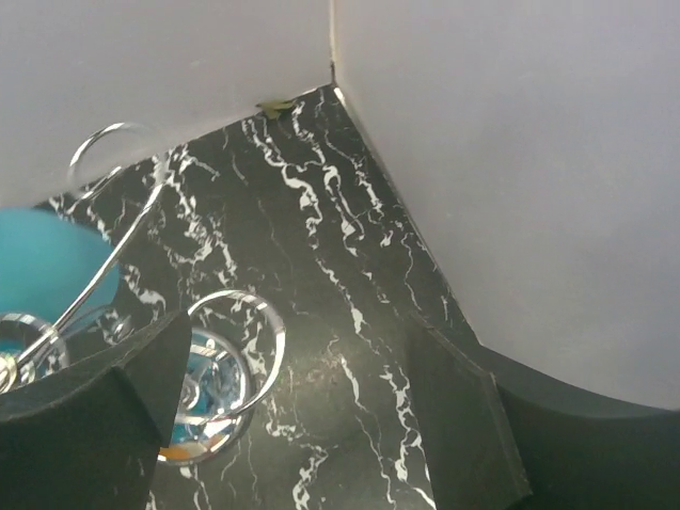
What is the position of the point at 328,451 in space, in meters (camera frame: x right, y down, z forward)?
(-0.013, 0.206, 0.481)

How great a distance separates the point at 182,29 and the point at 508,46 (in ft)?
1.031

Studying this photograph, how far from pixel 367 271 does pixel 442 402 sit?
435 millimetres

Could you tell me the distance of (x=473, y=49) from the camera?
1.085 feet

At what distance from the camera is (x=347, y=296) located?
53.3 centimetres

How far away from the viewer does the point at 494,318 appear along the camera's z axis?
479 millimetres

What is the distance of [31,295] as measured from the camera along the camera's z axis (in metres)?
0.262

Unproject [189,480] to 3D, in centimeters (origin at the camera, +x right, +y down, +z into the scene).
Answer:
(-15.6, 23.4, 46.4)

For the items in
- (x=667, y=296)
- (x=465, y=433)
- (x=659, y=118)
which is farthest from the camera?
(x=667, y=296)

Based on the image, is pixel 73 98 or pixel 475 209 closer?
pixel 475 209

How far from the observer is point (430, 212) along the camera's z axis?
0.516m

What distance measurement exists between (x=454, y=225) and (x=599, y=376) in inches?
7.26

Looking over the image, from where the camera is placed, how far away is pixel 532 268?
0.382 m

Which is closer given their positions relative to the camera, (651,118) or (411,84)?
(651,118)

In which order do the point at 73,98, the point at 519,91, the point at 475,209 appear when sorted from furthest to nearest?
the point at 73,98 > the point at 475,209 > the point at 519,91

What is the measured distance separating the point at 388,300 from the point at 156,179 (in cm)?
32.3

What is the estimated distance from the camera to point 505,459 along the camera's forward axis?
77mm

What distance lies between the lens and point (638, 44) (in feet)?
0.732

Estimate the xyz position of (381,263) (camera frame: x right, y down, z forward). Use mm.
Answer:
(47, 10, 548)

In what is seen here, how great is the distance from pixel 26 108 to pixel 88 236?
0.724 ft

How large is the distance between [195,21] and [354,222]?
0.274 metres

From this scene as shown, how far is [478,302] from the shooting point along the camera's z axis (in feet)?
1.629

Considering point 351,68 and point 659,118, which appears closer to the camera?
point 659,118
